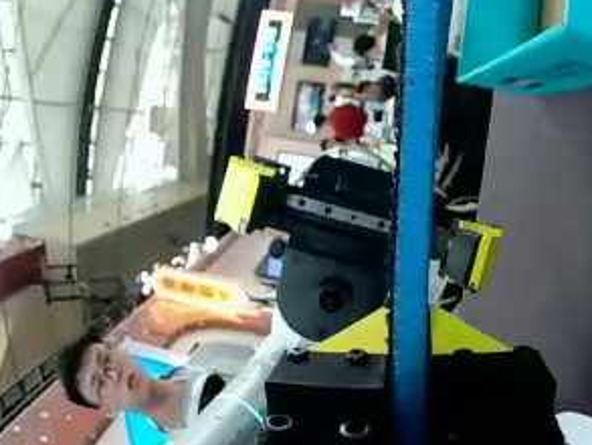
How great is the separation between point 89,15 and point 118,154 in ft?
7.430

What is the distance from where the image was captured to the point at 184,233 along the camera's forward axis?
25.432 ft

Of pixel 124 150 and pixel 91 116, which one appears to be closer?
pixel 91 116

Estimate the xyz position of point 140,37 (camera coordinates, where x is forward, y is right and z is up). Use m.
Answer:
(6.270, -2.741, 2.843)

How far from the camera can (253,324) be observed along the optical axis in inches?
196.82

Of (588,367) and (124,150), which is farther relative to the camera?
(124,150)

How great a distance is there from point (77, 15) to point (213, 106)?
10.353 ft

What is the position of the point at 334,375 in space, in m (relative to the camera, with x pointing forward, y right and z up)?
(0.081, 0.006, -0.030)

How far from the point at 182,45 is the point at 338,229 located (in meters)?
7.400

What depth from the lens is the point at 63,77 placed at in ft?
17.502

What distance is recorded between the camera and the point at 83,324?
580.1 centimetres

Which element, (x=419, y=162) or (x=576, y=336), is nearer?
(x=419, y=162)

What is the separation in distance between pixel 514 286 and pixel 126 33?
275.19 inches

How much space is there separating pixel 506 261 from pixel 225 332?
14.787ft

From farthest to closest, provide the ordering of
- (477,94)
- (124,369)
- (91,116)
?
(91,116) → (477,94) → (124,369)

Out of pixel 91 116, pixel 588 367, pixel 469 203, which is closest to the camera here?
pixel 588 367

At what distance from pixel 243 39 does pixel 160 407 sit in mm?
7169

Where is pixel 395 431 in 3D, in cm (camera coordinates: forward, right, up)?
(7.9, 1.7, -4.4)

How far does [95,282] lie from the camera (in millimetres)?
6116

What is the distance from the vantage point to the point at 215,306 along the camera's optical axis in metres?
5.189

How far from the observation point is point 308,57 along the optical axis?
272.82 inches

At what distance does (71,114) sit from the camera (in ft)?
18.506

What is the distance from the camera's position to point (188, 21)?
6.555 meters
